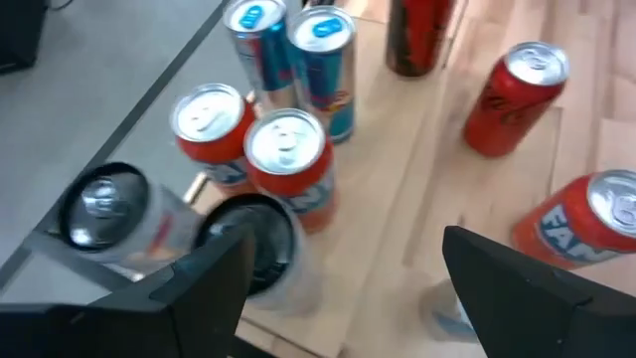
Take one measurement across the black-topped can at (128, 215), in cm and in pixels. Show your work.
Actual span ≈ 5.1 cm
Edges: (111, 263), (144, 175)
Span in pixels = √((144 - 111)² + (263 - 175)²) = 94 px
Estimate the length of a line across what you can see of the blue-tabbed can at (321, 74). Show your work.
Actual span ≈ 5.1 cm
Edges: (294, 74), (354, 74)
Span in pixels = 354 - 294 = 60 px
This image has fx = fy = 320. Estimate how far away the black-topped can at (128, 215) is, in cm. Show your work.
Depth = focal length × actual span / span in pixels = 320 × 5.1 / 94 = 17.4 cm
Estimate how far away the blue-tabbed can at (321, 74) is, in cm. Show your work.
Depth = focal length × actual span / span in pixels = 320 × 5.1 / 60 = 27.2 cm
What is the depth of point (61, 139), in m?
1.521
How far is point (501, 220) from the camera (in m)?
0.353
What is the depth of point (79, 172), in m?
1.435
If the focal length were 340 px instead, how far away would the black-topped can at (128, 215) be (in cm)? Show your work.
Depth = focal length × actual span / span in pixels = 340 × 5.1 / 94 = 18.4 cm
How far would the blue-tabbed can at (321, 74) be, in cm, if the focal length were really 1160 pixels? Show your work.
Depth = focal length × actual span / span in pixels = 1160 × 5.1 / 60 = 98.6 cm
